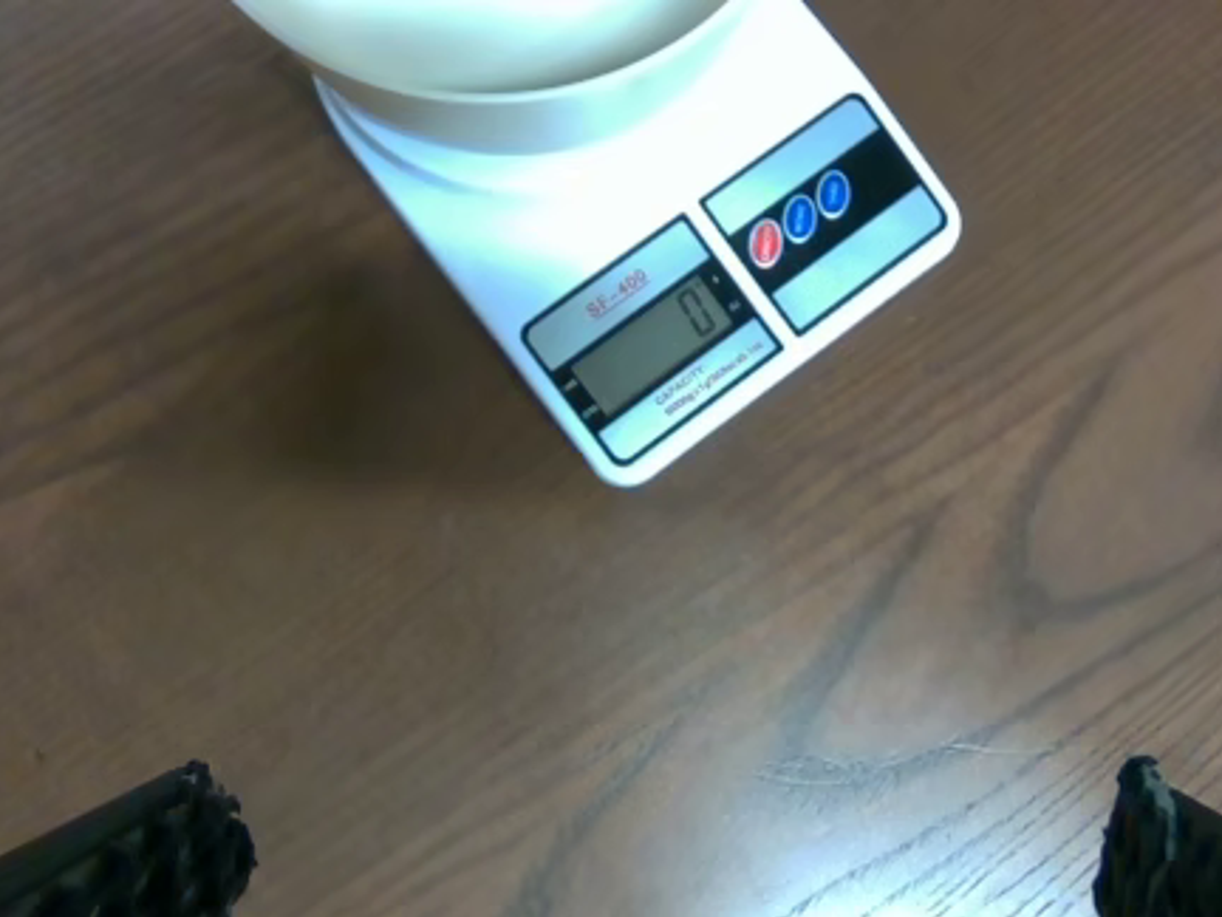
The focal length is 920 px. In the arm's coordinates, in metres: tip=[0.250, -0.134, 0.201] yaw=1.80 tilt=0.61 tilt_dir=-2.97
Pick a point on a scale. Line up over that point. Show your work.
Scale: pixel (668, 256)
Spot straight below the gripper: (651, 711)
Gap right in the picture ≈ 0.004 m
Gap up in the picture ≈ 0.146 m
Picture right, in the arm's axes = (cos(yaw), sin(yaw)) = (cos(1.80), sin(1.80)) = (-0.227, 0.974)
Picture up, in the arm's axes = (-sin(yaw), cos(yaw)) = (-0.974, -0.227)
Move = gap right × picture right + gap up × picture up = 0.004 × (-0.227, 0.974) + 0.146 × (-0.974, -0.227) = (-0.143, -0.029) m
New position = tip + move = (0.250, -0.134) + (-0.143, -0.029) = (0.107, -0.163) m
Length of the move = √((-0.143)² + (-0.029)²) = 0.146 m
Lined up before the move (within 0.02 m)? 0.146 ≥ 0.02, so no
